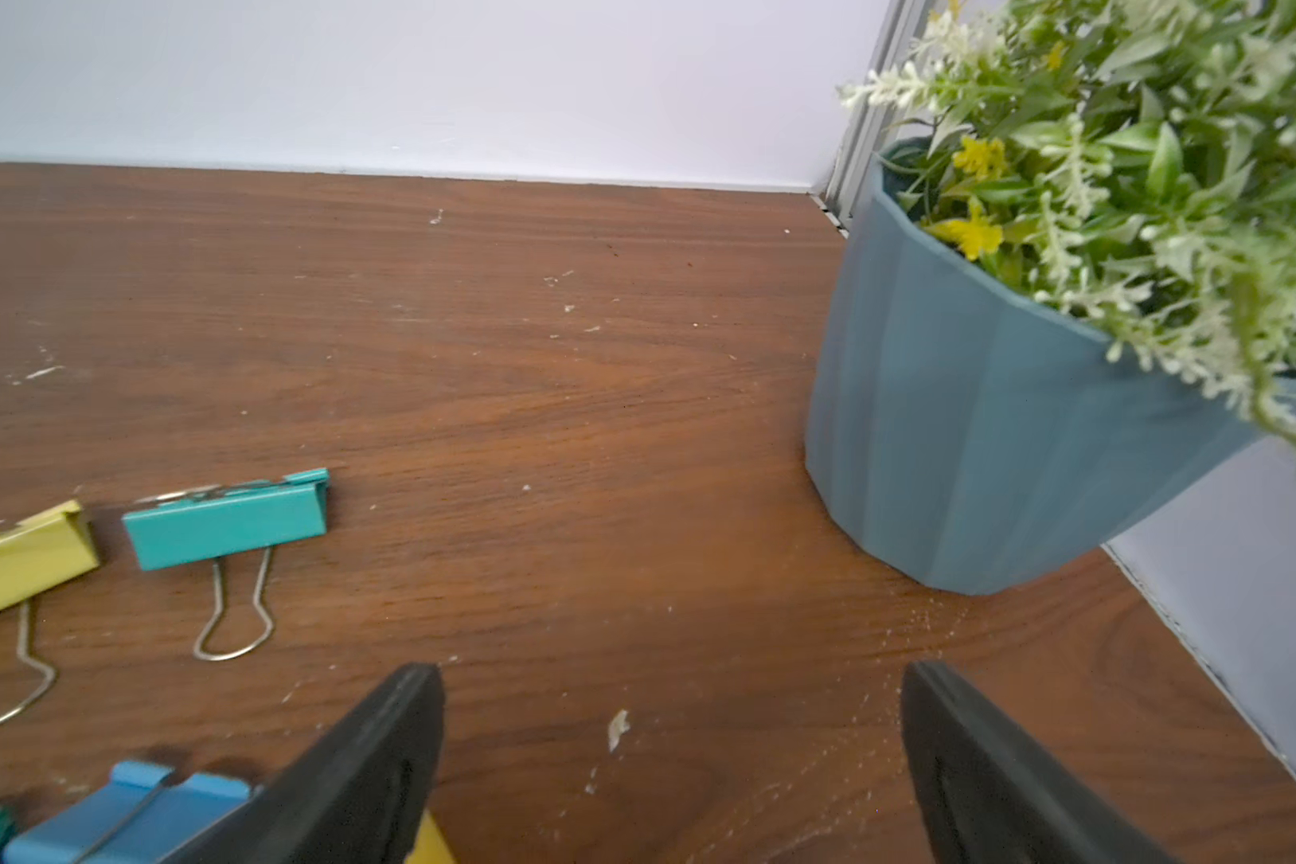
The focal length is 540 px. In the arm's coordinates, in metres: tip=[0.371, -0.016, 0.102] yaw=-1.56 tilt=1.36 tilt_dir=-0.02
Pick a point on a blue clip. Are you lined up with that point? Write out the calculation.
Blue clip: pixel (126, 810)
Where the gripper would land if lowered vertically: (611, 836)
Gap right in the image ≈ -0.117 m
Gap up in the image ≈ -0.003 m
Image right, in the arm's axes = (cos(yaw), sin(yaw)) = (cos(-1.56), sin(-1.56)) = (0.011, -1.000)
Image up, in the arm's axes = (-sin(yaw), cos(yaw)) = (1.000, 0.011)
Move = gap right × image right + gap up × image up = -0.117 × (0.011, -1.000) + (-0.003) × (1.000, 0.011) = (-0.004, 0.117) m
Goal = tip + move = (0.371, -0.016) + (-0.004, 0.117) = (0.367, 0.101) m
Distance to move = √((-0.004)² + 0.117²) = 0.117 m
Lined up (within 0.02 m)? 0.117 ≥ 0.02, so no
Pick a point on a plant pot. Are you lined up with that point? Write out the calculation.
Plant pot: pixel (962, 421)
Where the gripper would land if lowered vertically: (611, 836)
Gap right in the image ≈ 0.093 m
Gap up in the image ≈ 0.077 m
Image right, in the arm's axes = (cos(yaw), sin(yaw)) = (cos(-1.56), sin(-1.56)) = (0.011, -1.000)
Image up, in the arm's axes = (-sin(yaw), cos(yaw)) = (1.000, 0.011)
Move = gap right × image right + gap up × image up = 0.093 × (0.011, -1.000) + 0.077 × (1.000, 0.011) = (0.078, -0.092) m
Goal = tip + move = (0.371, -0.016) + (0.078, -0.092) = (0.449, -0.108) m
Distance to move = √(0.078² + (-0.092)²) = 0.121 m
Lined up (within 0.02 m)? 0.121 ≥ 0.02, so no
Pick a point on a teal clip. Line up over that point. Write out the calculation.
Teal clip: pixel (226, 525)
Where the gripper would land if lowered vertically: (611, 836)
Gap right in the image ≈ -0.138 m
Gap up in the image ≈ 0.072 m
Image right, in the arm's axes = (cos(yaw), sin(yaw)) = (cos(-1.56), sin(-1.56)) = (0.011, -1.000)
Image up, in the arm's axes = (-sin(yaw), cos(yaw)) = (1.000, 0.011)
Move = gap right × image right + gap up × image up = -0.138 × (0.011, -1.000) + 0.072 × (1.000, 0.011) = (0.070, 0.139) m
Goal = tip + move = (0.371, -0.016) + (0.070, 0.139) = (0.441, 0.123) m
Distance to move = √(0.070² + 0.139²) = 0.156 m
Lined up before moving (within 0.02 m)? 0.156 ≥ 0.02, so no
